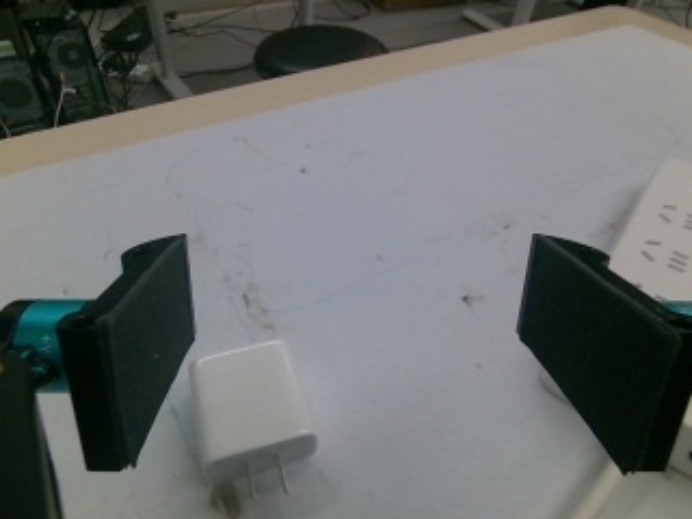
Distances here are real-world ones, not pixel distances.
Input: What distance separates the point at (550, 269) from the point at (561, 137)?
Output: 36 centimeters
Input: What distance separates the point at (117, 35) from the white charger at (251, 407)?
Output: 214 centimeters
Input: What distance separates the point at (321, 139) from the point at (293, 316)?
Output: 18 centimeters
